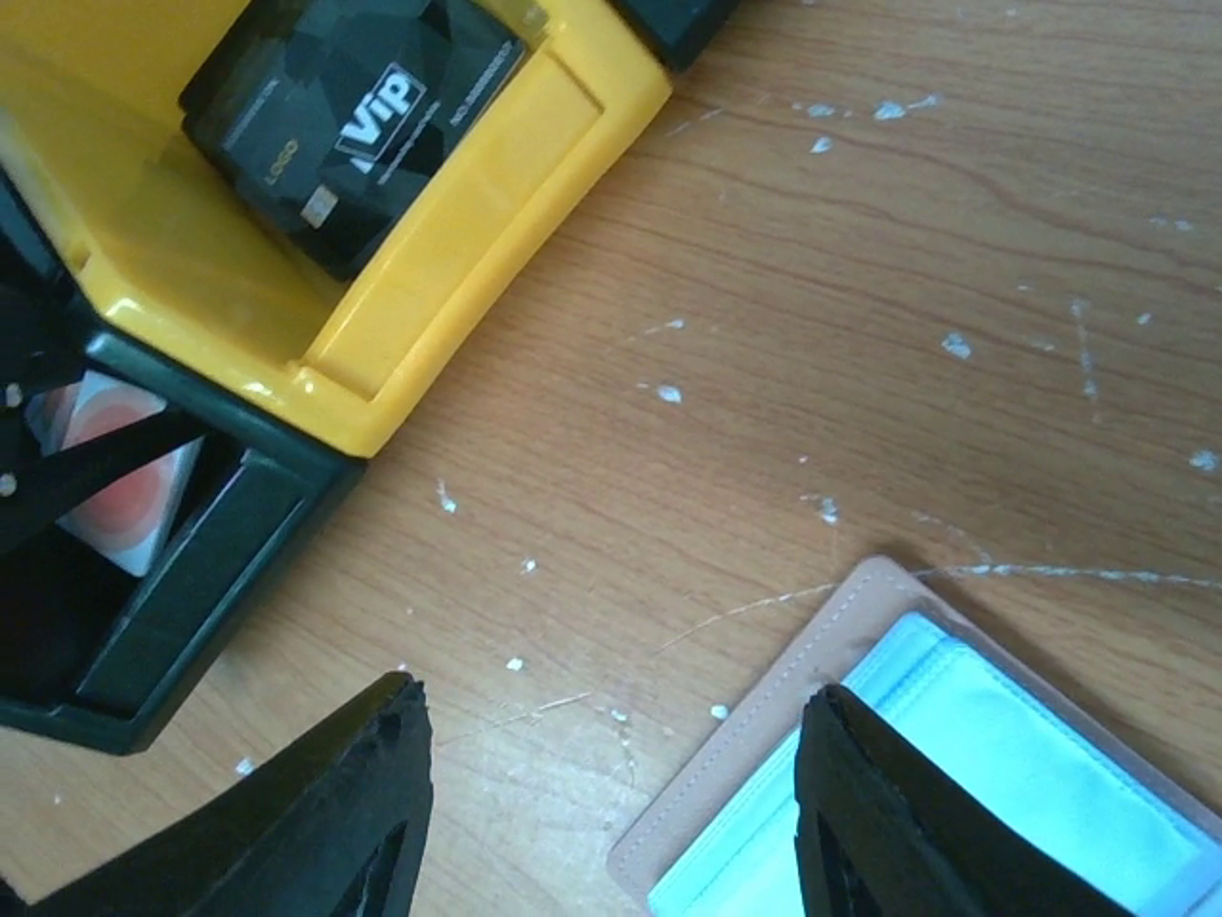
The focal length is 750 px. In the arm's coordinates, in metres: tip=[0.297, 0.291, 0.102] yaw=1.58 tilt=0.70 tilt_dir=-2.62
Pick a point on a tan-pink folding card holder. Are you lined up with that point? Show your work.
Tan-pink folding card holder: at (881, 591)
Going straight down, the gripper lands at: (771, 630)
Offset right in the picture ≈ 0.026 m
Offset up in the picture ≈ 0.010 m
Picture right, in the arm's axes = (cos(yaw), sin(yaw)) = (cos(1.58), sin(1.58)) = (-0.009, 1.000)
Picture up, in the arm's axes = (-sin(yaw), cos(yaw)) = (-1.000, -0.009)
Move = offset right · picture right + offset up · picture up = 0.026 · (-0.009, 1.000) + 0.010 · (-1.000, -0.009) = (-0.010, 0.026) m
Target = tip + move = (0.297, 0.291) + (-0.010, 0.026) = (0.287, 0.317) m
Distance to move = √((-0.010)² + 0.026²) = 0.028 m
Lined up (within 0.02 m)? 0.028 ≥ 0.02, so no
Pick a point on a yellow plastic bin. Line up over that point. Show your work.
Yellow plastic bin: at (172, 258)
Going straight down, the gripper lands at: (771, 630)
Offset right in the picture ≈ -0.126 m
Offset up in the picture ≈ 0.089 m
Picture right, in the arm's axes = (cos(yaw), sin(yaw)) = (cos(1.58), sin(1.58)) = (-0.009, 1.000)
Picture up, in the arm's axes = (-sin(yaw), cos(yaw)) = (-1.000, -0.009)
Move = offset right · picture right + offset up · picture up = -0.126 · (-0.009, 1.000) + 0.089 · (-1.000, -0.009) = (-0.088, -0.127) m
Target = tip + move = (0.297, 0.291) + (-0.088, -0.127) = (0.209, 0.164) m
Distance to move = √((-0.088)² + (-0.127)²) = 0.155 m
Lined up before the move (within 0.02 m)? 0.155 ≥ 0.02, so no
